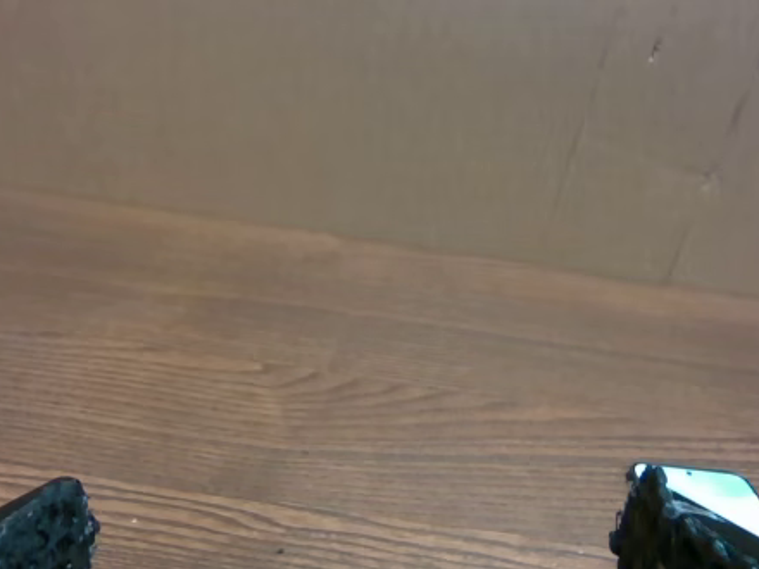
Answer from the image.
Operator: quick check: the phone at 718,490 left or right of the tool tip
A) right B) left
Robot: A
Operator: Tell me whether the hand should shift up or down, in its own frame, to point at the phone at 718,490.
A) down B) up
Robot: A
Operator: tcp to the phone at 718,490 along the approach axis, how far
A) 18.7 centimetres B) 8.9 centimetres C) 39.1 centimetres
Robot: A
